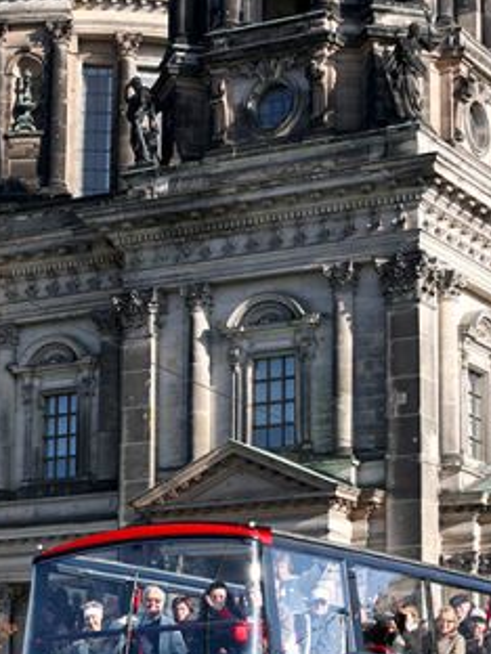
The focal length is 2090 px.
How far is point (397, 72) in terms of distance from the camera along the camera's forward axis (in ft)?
167

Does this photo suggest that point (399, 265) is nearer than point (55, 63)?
Yes

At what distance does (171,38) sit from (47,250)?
22.0 ft

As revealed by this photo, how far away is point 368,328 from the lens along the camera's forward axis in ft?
166

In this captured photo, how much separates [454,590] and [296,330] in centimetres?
2714

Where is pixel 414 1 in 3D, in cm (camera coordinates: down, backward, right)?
(-828, -5300, 429)

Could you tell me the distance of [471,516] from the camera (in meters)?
49.3

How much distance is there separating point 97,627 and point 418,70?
30.5 meters

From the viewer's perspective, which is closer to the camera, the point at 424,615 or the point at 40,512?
the point at 424,615

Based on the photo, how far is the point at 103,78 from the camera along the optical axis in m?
72.5

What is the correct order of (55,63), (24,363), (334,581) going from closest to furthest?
(334,581) < (24,363) < (55,63)

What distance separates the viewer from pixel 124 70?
71418 mm

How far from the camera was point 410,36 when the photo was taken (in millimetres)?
50824

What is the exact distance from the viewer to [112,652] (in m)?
22.3

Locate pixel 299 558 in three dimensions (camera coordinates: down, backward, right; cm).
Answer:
(252, -2259, 58)

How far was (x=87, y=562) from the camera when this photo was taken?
75.5ft

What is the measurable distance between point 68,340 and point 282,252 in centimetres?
793

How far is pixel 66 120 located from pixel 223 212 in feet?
60.5

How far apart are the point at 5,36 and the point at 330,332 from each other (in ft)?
80.5

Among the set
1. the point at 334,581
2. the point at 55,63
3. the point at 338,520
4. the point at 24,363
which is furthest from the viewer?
the point at 55,63

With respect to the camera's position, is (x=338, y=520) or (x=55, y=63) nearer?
(x=338, y=520)

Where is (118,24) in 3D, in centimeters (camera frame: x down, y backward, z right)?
(-1043, -7201, -436)

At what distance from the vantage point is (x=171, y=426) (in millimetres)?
53249
